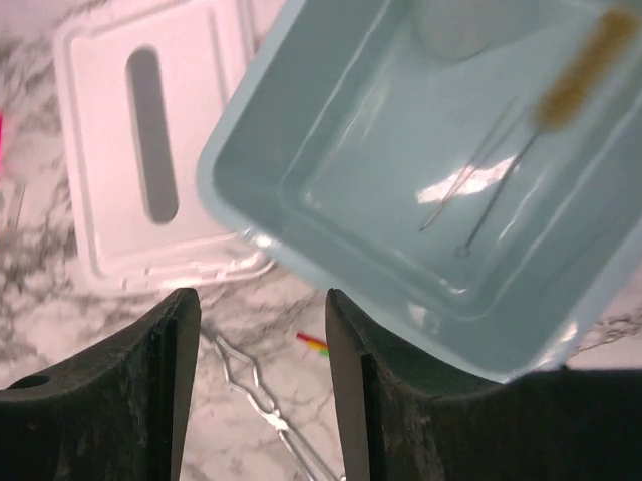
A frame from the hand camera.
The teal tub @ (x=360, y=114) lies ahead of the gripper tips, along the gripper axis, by 23.6 centimeters.
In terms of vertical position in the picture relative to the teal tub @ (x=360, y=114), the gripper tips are further down.
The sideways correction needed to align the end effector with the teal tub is 7.6 centimeters to the right.
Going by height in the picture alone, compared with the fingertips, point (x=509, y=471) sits lower.
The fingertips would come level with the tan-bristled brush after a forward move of 20.2 centimeters.
